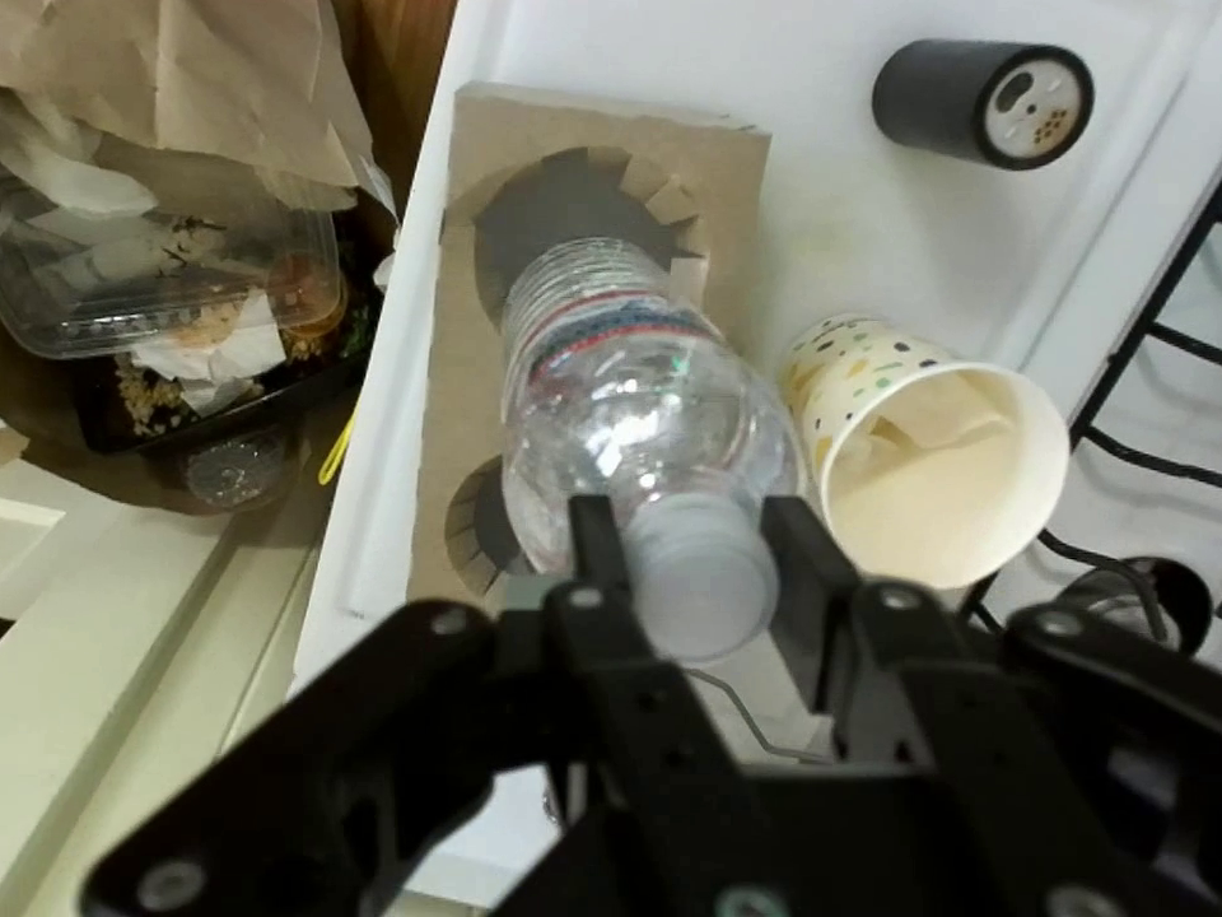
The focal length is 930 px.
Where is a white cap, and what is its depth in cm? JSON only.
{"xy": [702, 564], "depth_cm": 15.6}
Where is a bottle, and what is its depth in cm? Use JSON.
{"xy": [644, 422], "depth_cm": 19.2}
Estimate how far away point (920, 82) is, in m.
0.34
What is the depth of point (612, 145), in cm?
31.9
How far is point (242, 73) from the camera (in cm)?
55.6
